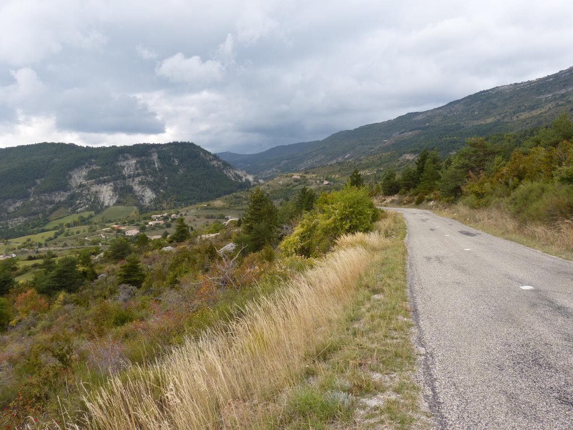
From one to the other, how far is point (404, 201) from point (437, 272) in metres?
44.9

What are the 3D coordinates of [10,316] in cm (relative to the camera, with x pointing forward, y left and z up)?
(2986, 3101, -1144)

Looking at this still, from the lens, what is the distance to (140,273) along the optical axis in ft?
108

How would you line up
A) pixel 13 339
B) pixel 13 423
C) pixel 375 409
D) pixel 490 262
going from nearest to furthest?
1. pixel 375 409
2. pixel 13 423
3. pixel 490 262
4. pixel 13 339

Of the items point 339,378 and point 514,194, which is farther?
point 514,194

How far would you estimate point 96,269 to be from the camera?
4612cm

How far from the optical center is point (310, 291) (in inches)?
224

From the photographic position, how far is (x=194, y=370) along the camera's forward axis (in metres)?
3.27

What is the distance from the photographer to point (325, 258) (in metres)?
9.54

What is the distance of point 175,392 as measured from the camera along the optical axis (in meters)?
3.07

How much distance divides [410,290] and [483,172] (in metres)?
26.1

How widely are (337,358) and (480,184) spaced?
25.3 meters

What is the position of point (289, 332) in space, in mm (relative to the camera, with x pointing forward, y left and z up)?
(4199, -46, -1850)

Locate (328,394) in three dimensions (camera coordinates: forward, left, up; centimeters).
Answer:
(262, -42, -177)

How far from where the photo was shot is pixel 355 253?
27.8ft

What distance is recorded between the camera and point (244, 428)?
8.16ft

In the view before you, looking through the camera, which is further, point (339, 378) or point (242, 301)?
point (242, 301)

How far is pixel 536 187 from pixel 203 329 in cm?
1648

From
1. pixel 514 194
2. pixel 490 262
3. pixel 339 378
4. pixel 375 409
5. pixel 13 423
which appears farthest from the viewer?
pixel 514 194

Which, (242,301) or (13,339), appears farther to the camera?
(13,339)

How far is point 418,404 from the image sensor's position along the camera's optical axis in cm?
246

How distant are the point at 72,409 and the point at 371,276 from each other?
240 inches

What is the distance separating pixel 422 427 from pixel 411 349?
132cm
